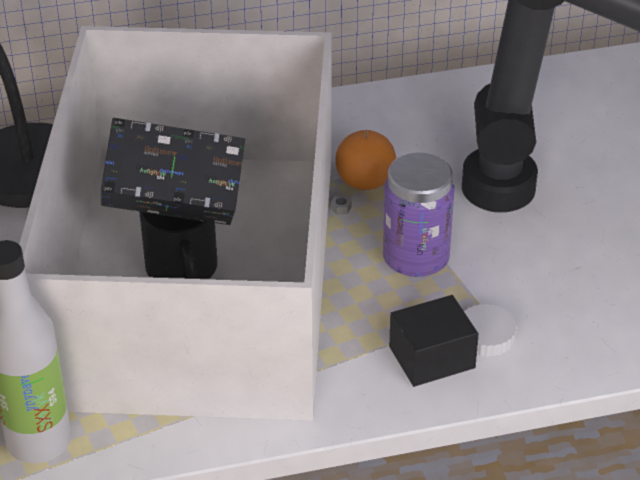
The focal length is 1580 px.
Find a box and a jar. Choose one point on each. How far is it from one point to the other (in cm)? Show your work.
Box: at (172, 171), depth ~ 149.6 cm
Jar: at (418, 214), depth ~ 154.0 cm
Offset across the image ~ 23.9 cm
Depth offset = 154.0 - 149.6 = 4.4 cm
Straight-line distance = sqrt(offset across the image**2 + depth offset**2) = sqrt(23.9**2 + 4.4**2) = 24.3 cm
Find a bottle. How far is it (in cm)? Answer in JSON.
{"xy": [28, 368], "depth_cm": 134.4}
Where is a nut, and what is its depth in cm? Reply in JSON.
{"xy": [341, 204], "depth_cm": 168.7}
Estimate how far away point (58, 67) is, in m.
1.914
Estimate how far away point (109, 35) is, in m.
1.637
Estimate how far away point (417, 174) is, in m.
1.544
